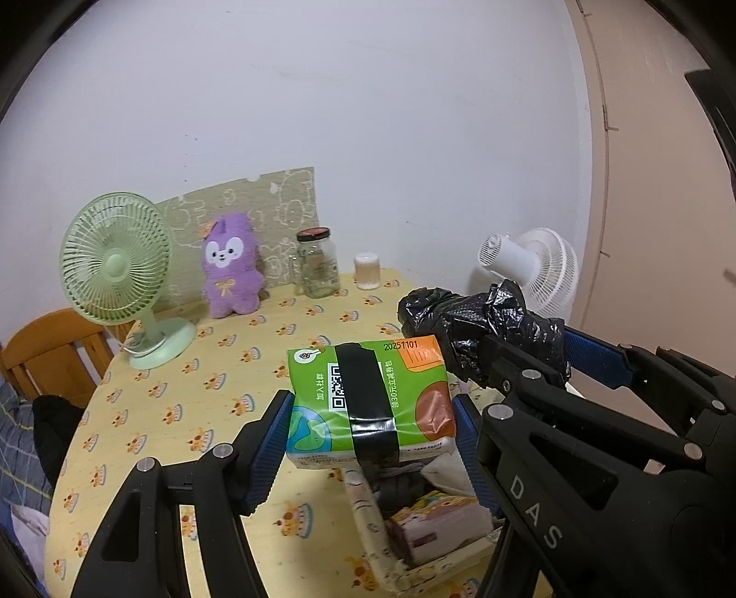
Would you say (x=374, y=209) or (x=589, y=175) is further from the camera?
(x=589, y=175)

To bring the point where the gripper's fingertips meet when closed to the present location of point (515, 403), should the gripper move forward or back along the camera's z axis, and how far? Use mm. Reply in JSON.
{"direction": "back", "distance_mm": 54}

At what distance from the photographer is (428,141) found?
60.5cm

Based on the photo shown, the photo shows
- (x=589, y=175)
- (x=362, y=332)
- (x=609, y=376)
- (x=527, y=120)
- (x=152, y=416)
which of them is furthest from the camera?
(x=589, y=175)

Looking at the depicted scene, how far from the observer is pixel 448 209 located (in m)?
0.709

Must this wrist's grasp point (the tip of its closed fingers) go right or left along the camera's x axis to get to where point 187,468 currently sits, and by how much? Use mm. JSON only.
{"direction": "left", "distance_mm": 56}

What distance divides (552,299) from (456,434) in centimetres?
63.9

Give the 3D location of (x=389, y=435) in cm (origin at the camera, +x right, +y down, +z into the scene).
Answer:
(0.7, 4.4, 10.3)

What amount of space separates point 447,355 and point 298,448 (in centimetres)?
8.0

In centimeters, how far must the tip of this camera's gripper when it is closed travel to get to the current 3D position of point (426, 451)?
3.8

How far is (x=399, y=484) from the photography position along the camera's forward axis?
0.652 ft

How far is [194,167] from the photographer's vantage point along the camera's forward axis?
0.473 m

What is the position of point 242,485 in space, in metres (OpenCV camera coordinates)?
(-0.036, 0.046, 0.064)

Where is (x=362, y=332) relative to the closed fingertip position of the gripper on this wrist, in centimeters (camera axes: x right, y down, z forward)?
(-1.3, -1.6, 33.8)

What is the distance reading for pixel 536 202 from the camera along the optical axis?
2.547 ft

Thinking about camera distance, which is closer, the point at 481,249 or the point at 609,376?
the point at 609,376

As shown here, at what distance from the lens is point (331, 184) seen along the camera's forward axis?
59.8cm

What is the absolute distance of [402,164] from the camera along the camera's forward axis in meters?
0.619

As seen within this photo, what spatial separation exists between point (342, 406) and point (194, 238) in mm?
639

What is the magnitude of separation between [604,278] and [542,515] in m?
1.207

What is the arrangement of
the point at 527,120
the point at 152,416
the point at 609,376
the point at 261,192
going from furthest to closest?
the point at 527,120 > the point at 261,192 > the point at 152,416 > the point at 609,376

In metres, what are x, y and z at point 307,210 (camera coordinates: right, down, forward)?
(-0.147, -0.256, 0.612)

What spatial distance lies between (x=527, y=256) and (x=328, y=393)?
700 millimetres

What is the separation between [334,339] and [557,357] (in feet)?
1.230

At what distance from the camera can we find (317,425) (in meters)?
0.103

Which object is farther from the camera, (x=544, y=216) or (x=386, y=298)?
(x=544, y=216)

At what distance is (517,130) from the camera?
0.638 metres
